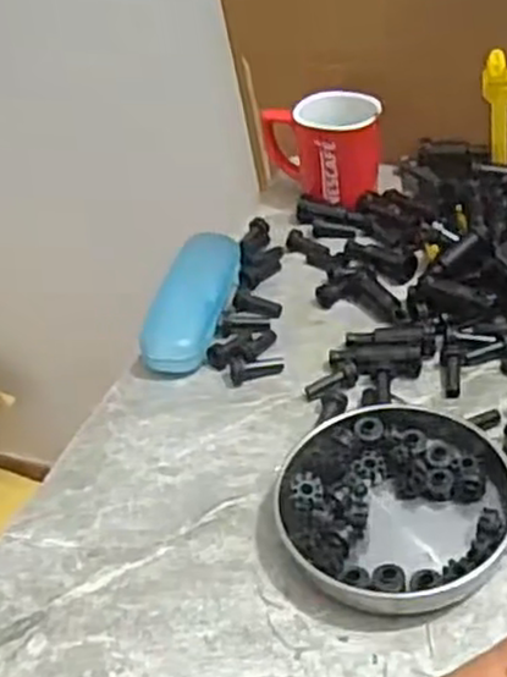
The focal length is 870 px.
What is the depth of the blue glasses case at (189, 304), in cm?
66.1
